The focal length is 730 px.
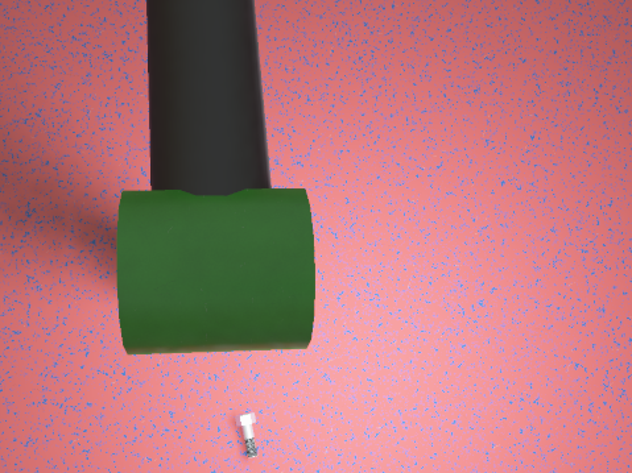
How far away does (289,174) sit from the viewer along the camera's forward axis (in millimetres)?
1145

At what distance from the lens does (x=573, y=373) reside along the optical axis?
1.153m

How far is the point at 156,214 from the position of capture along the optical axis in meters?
0.326

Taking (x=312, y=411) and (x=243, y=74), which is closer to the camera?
(x=243, y=74)

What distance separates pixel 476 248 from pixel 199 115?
0.868 metres

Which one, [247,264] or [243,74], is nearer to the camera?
[247,264]

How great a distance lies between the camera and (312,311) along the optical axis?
0.330m

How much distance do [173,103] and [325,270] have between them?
77.5 centimetres

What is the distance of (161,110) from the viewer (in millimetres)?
369

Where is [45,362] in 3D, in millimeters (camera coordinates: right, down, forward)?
(-394, 184, 1044)

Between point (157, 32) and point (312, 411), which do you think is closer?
point (157, 32)

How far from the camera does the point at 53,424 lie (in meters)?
1.031

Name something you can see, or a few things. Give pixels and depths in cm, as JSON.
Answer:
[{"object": "bolt", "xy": [248, 431], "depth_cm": 104.9}]

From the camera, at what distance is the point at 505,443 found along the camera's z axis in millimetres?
1119

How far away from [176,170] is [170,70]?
0.058 meters

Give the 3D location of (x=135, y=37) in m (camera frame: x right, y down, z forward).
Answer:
(-0.284, -0.313, 1.148)

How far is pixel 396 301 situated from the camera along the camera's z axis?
1134 millimetres

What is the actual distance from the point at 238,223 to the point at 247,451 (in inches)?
31.26
